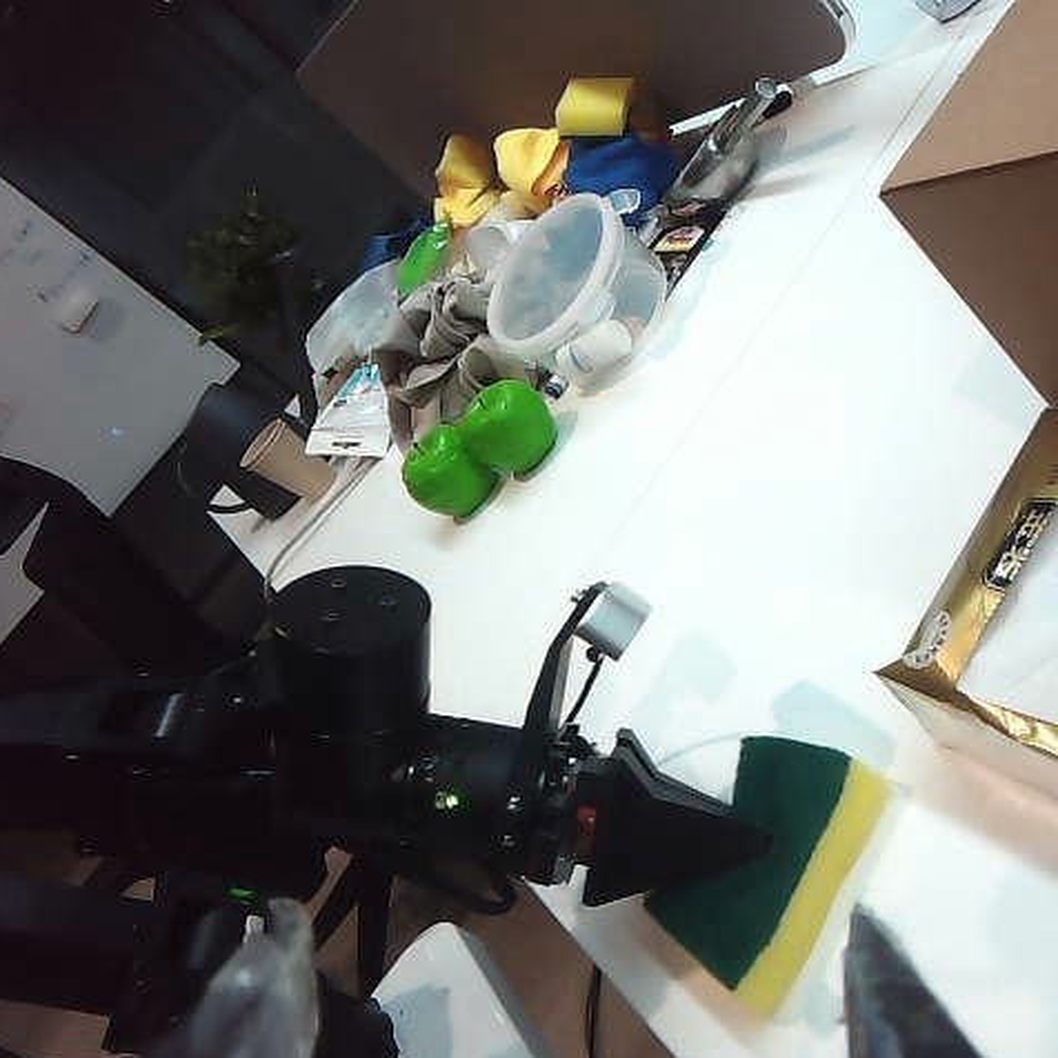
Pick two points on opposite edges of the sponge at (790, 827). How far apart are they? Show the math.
True size ≈ 10.5 cm
Edges: (704, 966), (839, 749)
Apparent size = sqrt((839 - 704)^2 + (966 - 749)^2) = 256 px
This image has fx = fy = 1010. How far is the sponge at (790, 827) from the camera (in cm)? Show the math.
Depth = focal length * true size / apparent size = 1010 * 10.5 / 256 = 41.4 cm
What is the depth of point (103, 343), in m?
3.46
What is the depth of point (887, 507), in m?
0.53
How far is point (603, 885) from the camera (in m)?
0.41
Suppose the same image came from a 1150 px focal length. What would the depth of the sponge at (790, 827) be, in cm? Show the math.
Depth = focal length * true size / apparent size = 1150 * 10.5 / 256 = 47.2 cm
